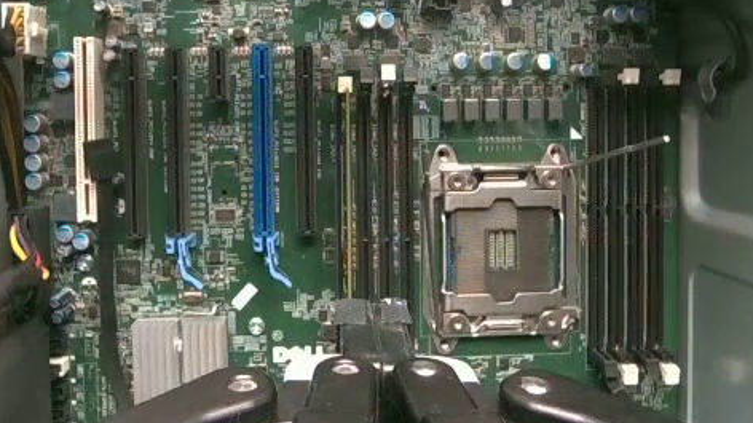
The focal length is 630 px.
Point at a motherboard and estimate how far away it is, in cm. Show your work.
Pixel: (300, 201)
Endpoints: (26, 183), (673, 159)
Span in pixels = sqrt((673 - 26)^2 + (183 - 159)^2) = 647 px
Physical span ≈ 31.6 cm
Distance from the camera = focal length * physical span / span in pixels = 630 * 31.6 / 647 = 30.8 cm
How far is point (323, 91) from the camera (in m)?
0.306
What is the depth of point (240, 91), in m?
0.305
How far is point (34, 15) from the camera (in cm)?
28.5
